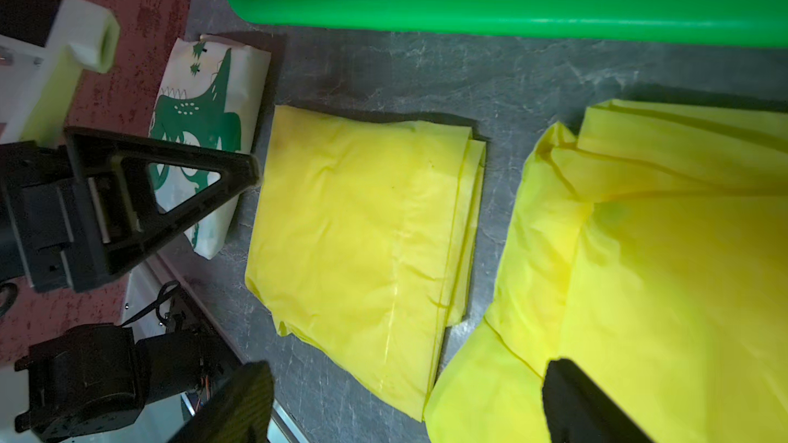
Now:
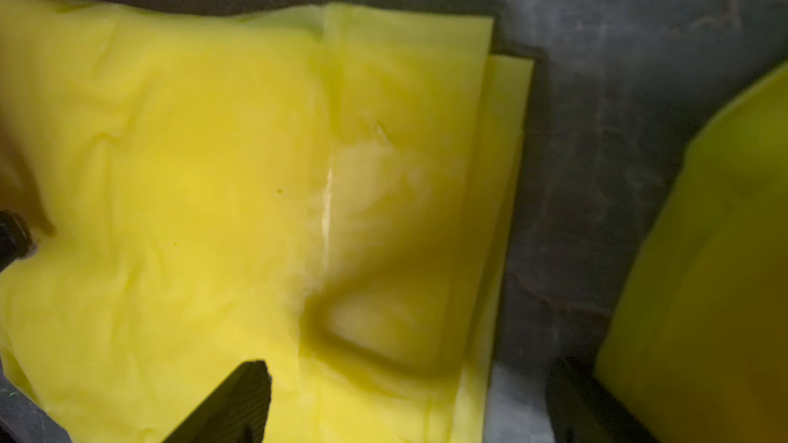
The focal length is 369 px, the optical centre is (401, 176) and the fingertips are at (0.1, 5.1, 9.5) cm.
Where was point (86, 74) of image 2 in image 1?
[325, 143]
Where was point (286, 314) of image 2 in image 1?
[389, 242]
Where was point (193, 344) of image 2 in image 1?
[345, 261]
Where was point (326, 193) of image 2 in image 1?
[410, 188]
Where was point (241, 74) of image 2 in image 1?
[384, 144]
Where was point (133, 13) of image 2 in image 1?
[347, 120]
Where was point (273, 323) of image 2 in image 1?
[382, 247]
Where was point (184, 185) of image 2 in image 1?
[355, 186]
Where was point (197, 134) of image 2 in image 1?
[363, 167]
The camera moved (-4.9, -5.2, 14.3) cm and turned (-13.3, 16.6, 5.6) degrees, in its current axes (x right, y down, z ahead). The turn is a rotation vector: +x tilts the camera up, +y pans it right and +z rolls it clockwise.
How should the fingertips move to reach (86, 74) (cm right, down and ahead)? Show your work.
In image 1: (325, 143)
Lens distortion: small
Without the rotation = (325, 143) rotated by (13.3, -16.6, -5.6) degrees = (187, 58)
Shift in x = 187 - 86 = 101 px
Pixels from centre = 187 - 401 = -214 px
Depth = (focal length * move right - pixels from centre * move ahead) / shift = (369 * (-4.9) - (-214) * 14.3) / 101 = (-1808.1 - (-3060.2)) / 101 = 1252.1 / 101 = 12.4 cm
Right of the camera ~ -10.6 cm
Down from the camera ~ -3.2 cm
From the fingertips = (right, down, depth) - fingertips = (-10.6, -3.2, 12.4) - (0.1, 5.1, 9.5) = (-10.7, -8.3, 2.9) cm
Would the fingertips close on that exact spot? no
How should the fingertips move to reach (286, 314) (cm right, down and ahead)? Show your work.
In image 1: (389, 242)
Lens distortion: small
Without the rotation = (389, 242) rotated by (13.3, -16.6, -5.6) degrees = (281, 163)
Shift in y = 163 - 314 = -151 px
Pixels from centre = 163 - 176 = -13 px
Depth = (focal length * move down - pixels from centre * move ahead) / shift = (369 * (-5.2) - (-13) * 14.3) / (-151) = (-1918.8 - (-185.9)) / (-151) = -1732.9 / (-151) = 11.5 cm
Right of the camera ~ -3.6 cm
Down from the camera ~ 4.0 cm
From the fingertips = (right, down, depth) - fingertips = (-3.6, 4.0, 11.5) - (0.1, 5.1, 9.5) = (-3.7, -1.1, 2.0) cm
Would the fingertips close on that exact spot? no
